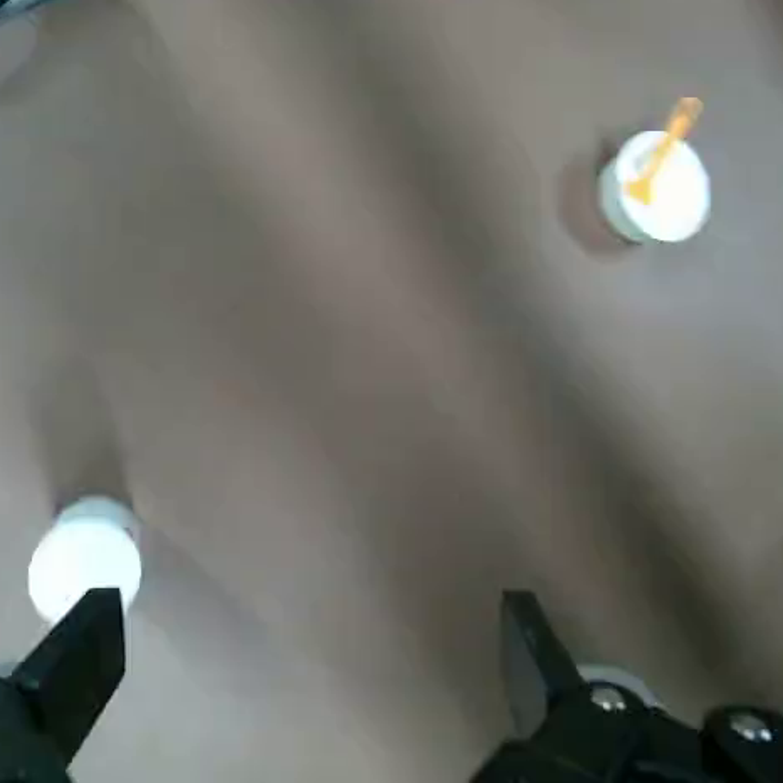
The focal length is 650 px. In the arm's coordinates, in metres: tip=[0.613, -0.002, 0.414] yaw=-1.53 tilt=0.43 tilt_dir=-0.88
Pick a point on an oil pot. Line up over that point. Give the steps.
Oil pot: pixel (84, 555)
Going straight down, the gripper lands at: (177, 511)
Gap right in the picture ~ -0.065 m
Gap up in the picture ~ -0.017 m
Picture right, in the arm's axes = (cos(yaw), sin(yaw)) = (cos(-1.53), sin(-1.53)) = (0.041, -0.999)
Picture up, in the arm's axes = (-sin(yaw), cos(yaw)) = (0.999, 0.041)
Move = gap right * picture right + gap up * picture up = -0.065 * (0.041, -0.999) + (-0.017) * (0.999, 0.041) = (-0.020, 0.064) m
Target = tip + move = (0.613, -0.002) + (-0.020, 0.064) = (0.593, 0.062) m
Distance to move = sqrt((-0.020)**2 + 0.064**2) = 0.067 m
Lined up already (within 0.02 m)? 0.067 >= 0.02, so no
